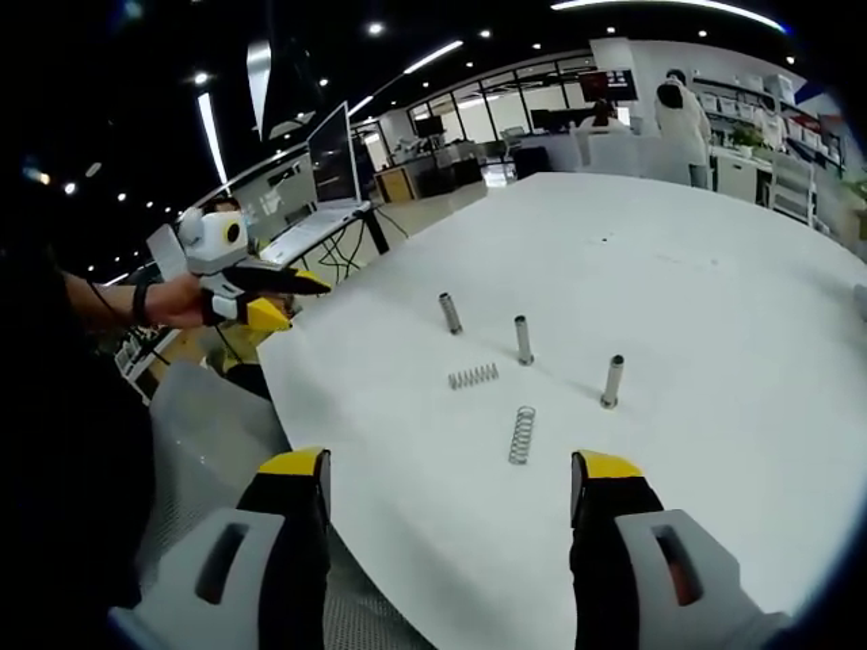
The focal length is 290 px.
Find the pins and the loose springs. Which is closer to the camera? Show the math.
Pins: at (522, 341), depth ≈ 28.0 cm
Loose springs: at (472, 374), depth ≈ 31.0 cm
Compare the depths: 28.0 < 31.0
Closer to the camera: pins
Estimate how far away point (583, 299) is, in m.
0.350
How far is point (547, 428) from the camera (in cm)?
23.3
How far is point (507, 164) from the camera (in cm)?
480.4
